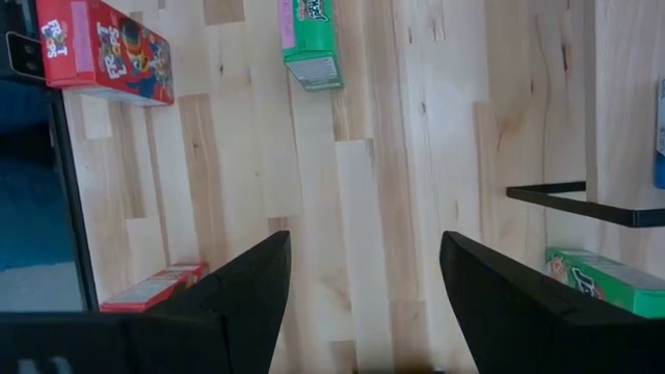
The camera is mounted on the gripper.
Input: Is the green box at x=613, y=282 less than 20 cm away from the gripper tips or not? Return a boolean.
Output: false
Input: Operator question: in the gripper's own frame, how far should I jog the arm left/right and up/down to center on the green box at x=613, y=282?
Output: right 22.7 cm and down 11.7 cm
